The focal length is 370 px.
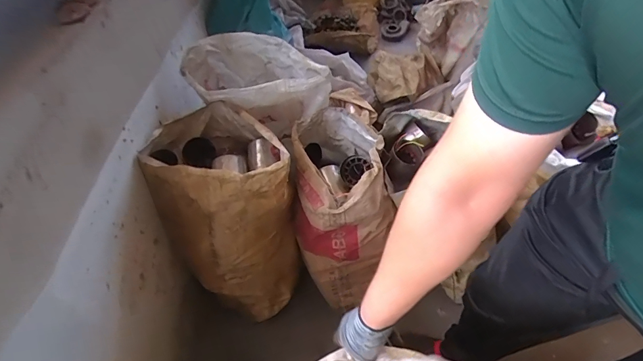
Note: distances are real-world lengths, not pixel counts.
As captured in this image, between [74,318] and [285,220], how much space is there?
1.760ft

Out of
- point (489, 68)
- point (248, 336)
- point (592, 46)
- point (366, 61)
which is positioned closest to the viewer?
point (592, 46)

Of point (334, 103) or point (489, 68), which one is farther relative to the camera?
point (334, 103)

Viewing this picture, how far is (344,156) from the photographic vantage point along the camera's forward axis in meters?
1.241

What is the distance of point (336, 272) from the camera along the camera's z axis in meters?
1.133

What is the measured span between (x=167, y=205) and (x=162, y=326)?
1.193 ft

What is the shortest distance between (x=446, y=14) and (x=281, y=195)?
1256mm

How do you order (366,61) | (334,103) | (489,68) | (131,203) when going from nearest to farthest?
(489,68) < (131,203) < (334,103) < (366,61)

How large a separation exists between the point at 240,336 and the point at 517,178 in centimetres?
105.5

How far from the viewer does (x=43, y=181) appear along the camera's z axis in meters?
0.630

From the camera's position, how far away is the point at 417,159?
3.492 feet

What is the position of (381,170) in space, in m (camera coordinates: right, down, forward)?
(0.147, -0.023, 0.902)

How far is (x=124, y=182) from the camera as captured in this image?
87.4 cm

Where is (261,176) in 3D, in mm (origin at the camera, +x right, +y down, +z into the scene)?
(-139, -10, 865)

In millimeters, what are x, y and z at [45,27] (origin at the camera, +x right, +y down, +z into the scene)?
(-569, -317, 765)

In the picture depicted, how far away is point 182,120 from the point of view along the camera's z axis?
1079 mm

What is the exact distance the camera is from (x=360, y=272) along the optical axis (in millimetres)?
1148

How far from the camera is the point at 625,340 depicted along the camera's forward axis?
1.025 meters

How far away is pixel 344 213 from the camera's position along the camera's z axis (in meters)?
0.918

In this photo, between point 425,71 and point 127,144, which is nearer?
point 127,144

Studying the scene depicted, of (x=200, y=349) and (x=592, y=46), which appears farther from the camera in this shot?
(x=200, y=349)

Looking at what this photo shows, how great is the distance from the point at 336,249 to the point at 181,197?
43.7 cm

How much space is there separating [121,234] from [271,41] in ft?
2.374
